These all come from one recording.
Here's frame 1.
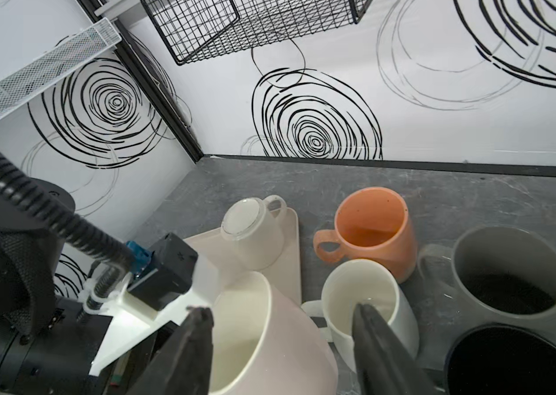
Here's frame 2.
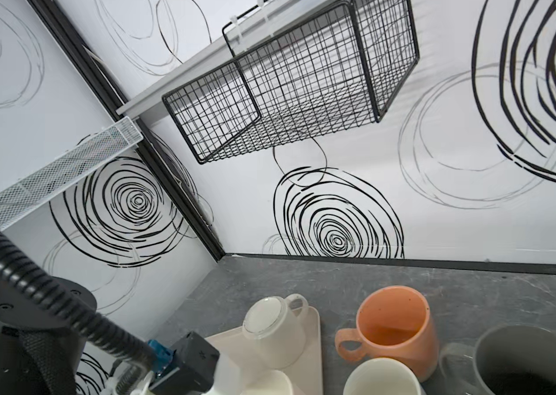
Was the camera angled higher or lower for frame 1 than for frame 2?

lower

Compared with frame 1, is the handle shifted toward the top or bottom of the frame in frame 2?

bottom

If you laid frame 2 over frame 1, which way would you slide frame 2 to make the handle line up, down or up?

up

